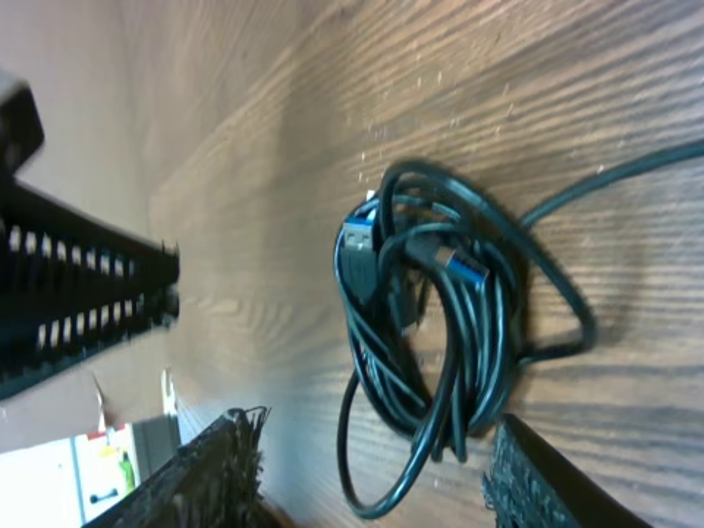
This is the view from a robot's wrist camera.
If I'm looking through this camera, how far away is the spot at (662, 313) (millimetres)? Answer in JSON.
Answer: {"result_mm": 123}
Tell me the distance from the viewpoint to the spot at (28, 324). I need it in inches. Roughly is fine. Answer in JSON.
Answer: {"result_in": 7}
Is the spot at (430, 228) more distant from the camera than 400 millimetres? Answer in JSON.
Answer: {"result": false}
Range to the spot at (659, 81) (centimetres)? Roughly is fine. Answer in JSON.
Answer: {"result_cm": 12}
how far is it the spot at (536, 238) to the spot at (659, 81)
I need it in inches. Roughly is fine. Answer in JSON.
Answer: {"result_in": 2}
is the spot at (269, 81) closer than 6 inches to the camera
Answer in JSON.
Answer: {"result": false}
